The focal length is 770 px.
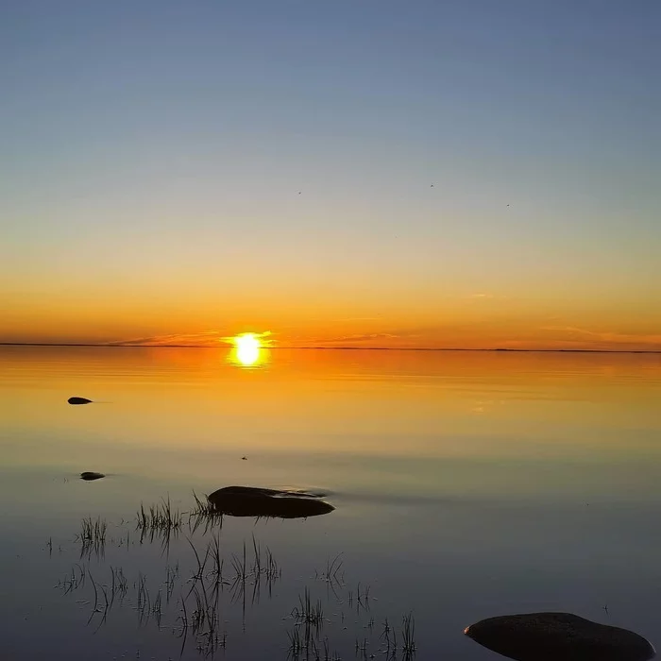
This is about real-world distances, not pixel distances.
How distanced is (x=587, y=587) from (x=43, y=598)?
11984 millimetres

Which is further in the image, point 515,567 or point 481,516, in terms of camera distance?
point 481,516

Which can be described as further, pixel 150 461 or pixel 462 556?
pixel 150 461

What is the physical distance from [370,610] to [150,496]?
43.7 feet

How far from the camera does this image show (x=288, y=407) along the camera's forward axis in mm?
60812

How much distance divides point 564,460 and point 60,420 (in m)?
31.4

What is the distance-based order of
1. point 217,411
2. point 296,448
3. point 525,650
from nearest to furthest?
point 525,650, point 296,448, point 217,411

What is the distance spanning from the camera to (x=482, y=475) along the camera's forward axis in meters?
32.3

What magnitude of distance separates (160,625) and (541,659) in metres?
6.98

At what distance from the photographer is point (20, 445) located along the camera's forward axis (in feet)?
129

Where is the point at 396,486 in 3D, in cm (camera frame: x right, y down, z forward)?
(254, 604, 2967)

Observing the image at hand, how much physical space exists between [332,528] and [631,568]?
810 centimetres

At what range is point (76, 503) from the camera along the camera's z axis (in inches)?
1004

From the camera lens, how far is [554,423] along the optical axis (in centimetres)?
5103

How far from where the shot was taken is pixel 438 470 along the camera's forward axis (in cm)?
3325

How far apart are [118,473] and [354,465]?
1021cm

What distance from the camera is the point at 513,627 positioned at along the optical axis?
46.0 feet

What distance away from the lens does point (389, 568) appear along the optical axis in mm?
18844

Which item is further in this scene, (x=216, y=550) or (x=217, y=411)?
(x=217, y=411)

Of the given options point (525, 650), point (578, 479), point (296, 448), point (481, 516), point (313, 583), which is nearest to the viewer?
point (525, 650)

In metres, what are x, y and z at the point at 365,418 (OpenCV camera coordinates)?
(2.42, 6.04, 52.53)

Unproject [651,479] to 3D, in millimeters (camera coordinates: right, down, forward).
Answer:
(13293, 6167, 31844)

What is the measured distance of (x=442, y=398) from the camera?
69312 mm
